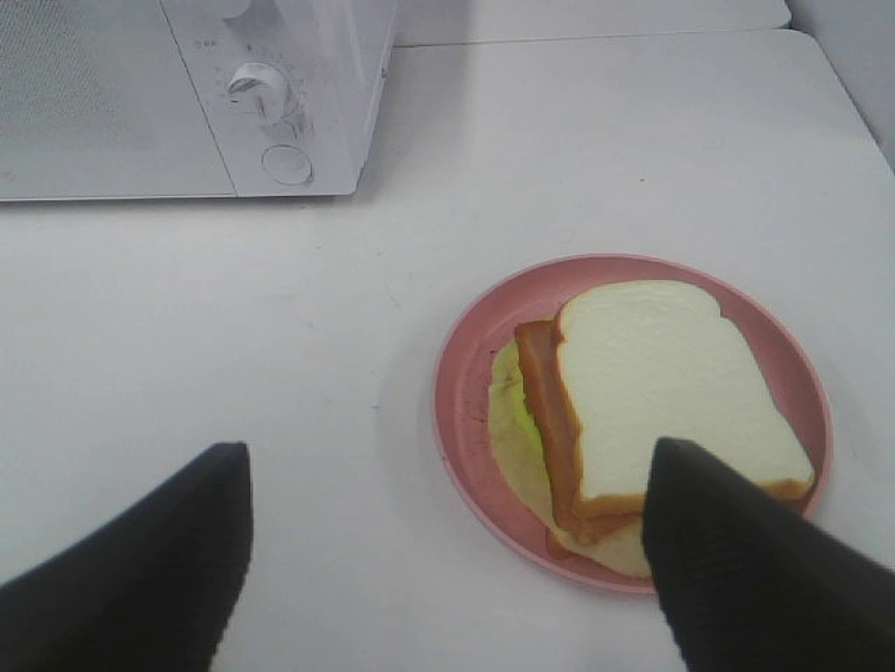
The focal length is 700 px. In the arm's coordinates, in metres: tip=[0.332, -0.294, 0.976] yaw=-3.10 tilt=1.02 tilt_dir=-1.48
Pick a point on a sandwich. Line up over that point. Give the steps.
Sandwich: at (657, 406)
Where the gripper would land: below the image
Error right in the image: about 0.094 m
Error up in the image: about 0.122 m
Image right, in the arm's axes = (cos(yaw), sin(yaw)) = (cos(-3.10), sin(-3.10)) = (-0.999, -0.042)
Image up, in the arm's axes = (-sin(yaw), cos(yaw)) = (0.042, -0.999)
Move = error right * image right + error up * image up = 0.094 * (-0.999, -0.042) + 0.122 * (0.042, -0.999) = (-0.089, -0.126) m
Goal = tip + move = (0.332, -0.294) + (-0.089, -0.126) = (0.243, -0.420) m
Distance to move = sqrt((-0.089)^2 + (-0.126)^2) = 0.154 m
Lined up before moving (within 0.02 m)? 0.154 >= 0.02, so no
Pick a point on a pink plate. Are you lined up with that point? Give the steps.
Pink plate: at (469, 357)
Where the gripper would land: below the image
Error right in the image: about 0.002 m
Error up in the image: about 0.185 m
Image right, in the arm's axes = (cos(yaw), sin(yaw)) = (cos(-3.10), sin(-3.10)) = (-0.999, -0.042)
Image up, in the arm's axes = (-sin(yaw), cos(yaw)) = (0.042, -0.999)
Move = error right * image right + error up * image up = 0.002 * (-0.999, -0.042) + 0.185 * (0.042, -0.999) = (0.006, -0.185) m
Goal = tip + move = (0.332, -0.294) + (0.006, -0.185) = (0.338, -0.479) m
Distance to move = sqrt(0.006^2 + (-0.185)^2) = 0.185 m
Lined up (within 0.02 m)? 0.185 >= 0.02, so no
